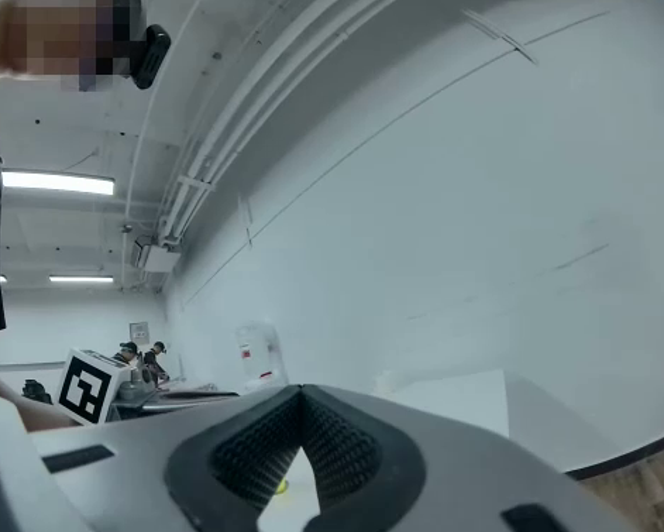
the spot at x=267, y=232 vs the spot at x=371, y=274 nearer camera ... spot at x=371, y=274
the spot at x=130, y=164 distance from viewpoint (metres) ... 1.67
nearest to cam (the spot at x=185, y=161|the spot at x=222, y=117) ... spot at x=222, y=117
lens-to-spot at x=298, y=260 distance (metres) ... 1.48
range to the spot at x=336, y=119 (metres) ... 1.33
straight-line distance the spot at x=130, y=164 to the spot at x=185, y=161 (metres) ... 0.85
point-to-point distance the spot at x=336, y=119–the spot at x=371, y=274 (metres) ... 1.09
